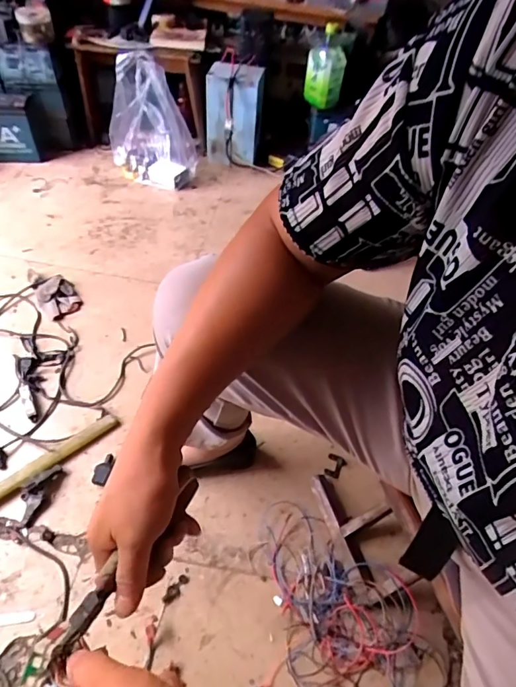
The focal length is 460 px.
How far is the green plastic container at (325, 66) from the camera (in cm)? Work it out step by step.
Endpoints: (335, 22), (317, 110)
True size ≈ 26.4 cm
Size in pixels = sqrt((335 - 317)^2 + (110 - 22)^2) = 90 px
Depth = focal length * true size / size in pixels = 460 * 26.4 / 90 = 134.9 cm
